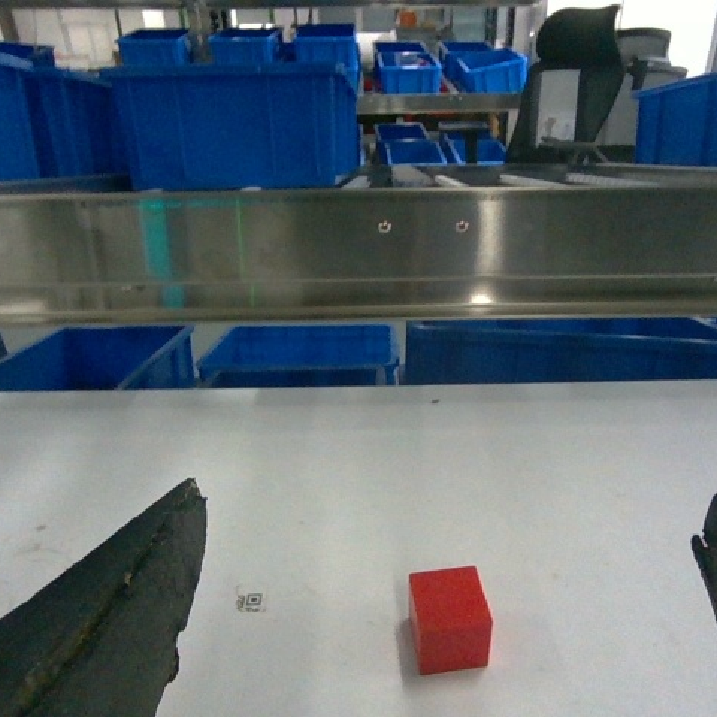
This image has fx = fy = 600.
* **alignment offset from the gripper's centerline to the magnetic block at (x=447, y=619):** 1.2 centimeters right, 17.1 centimeters down.
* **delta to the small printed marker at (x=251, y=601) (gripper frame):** 9.4 centimeters left, 21.0 centimeters down, 15.0 centimeters forward.
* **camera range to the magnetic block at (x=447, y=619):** 28.3 centimeters.
